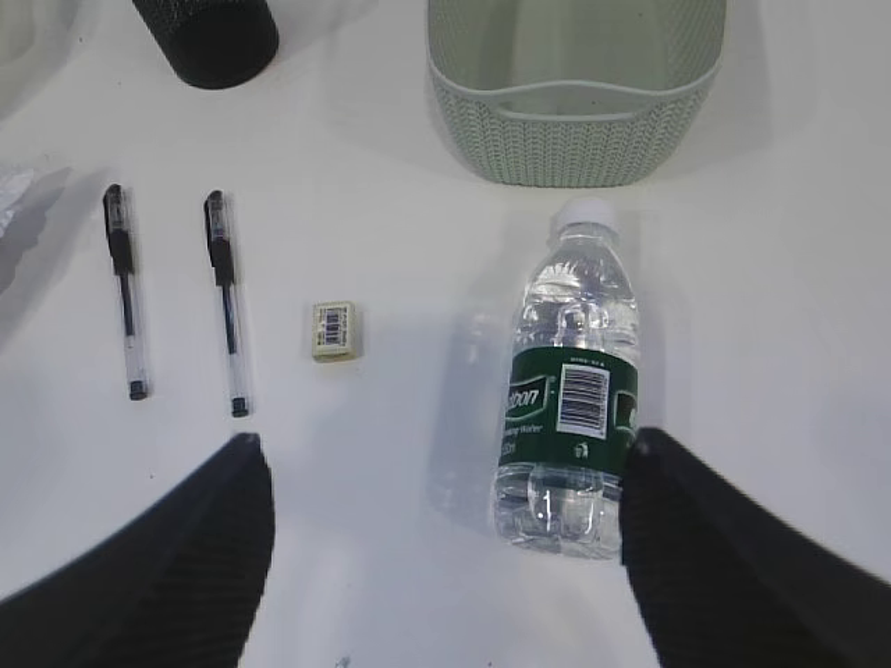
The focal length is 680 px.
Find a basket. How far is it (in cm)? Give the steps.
Location: (571, 138)
Opposite edges: (435, 94), (706, 94)
Size in the image = 706 − 435 = 271 px
Actual size ≈ 13.4 cm
Distance = focal length × actual size ÷ size in the image = 680 × 13.4 ÷ 271 = 33.6 cm
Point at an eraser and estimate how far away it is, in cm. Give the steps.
Location: (333, 331)
Opposite edges: (335, 302), (335, 361)
Size in the image = 361 − 302 = 59 px
Actual size ≈ 3.3 cm
Distance = focal length × actual size ÷ size in the image = 680 × 3.3 ÷ 59 = 38.0 cm
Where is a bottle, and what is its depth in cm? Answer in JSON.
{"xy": [574, 376], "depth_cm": 30.0}
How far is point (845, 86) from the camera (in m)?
0.426
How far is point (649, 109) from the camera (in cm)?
32.9
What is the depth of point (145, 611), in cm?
7.3
